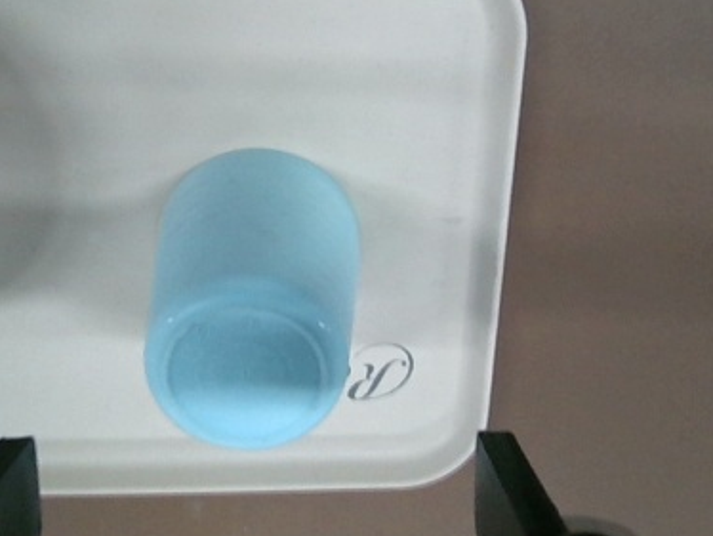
<question>sideways + vertical offset from gripper axis to the light blue cup @ <256, 275>
I need it in inches. Leave out the unit. Use signs: + is right and down.</question>
<answer>(-0.1, -1.2)</answer>
<question>How far is the light blue cup @ <256, 275> beyond where the jaws currently end, along the gripper axis? I need it in inches. Leave out the unit.</question>
<answer>1.6</answer>
